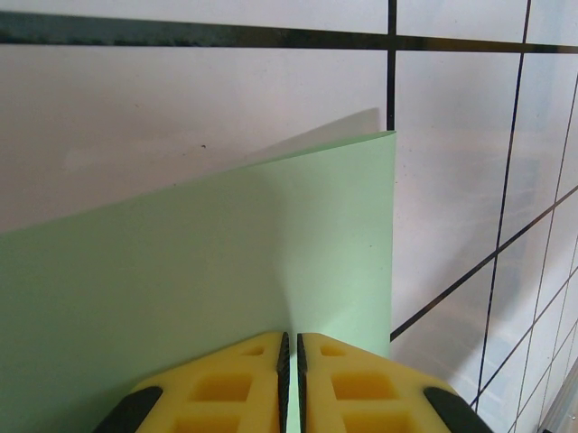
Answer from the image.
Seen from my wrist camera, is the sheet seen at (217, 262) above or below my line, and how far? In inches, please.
up 1.2
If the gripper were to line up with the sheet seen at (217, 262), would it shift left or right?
left
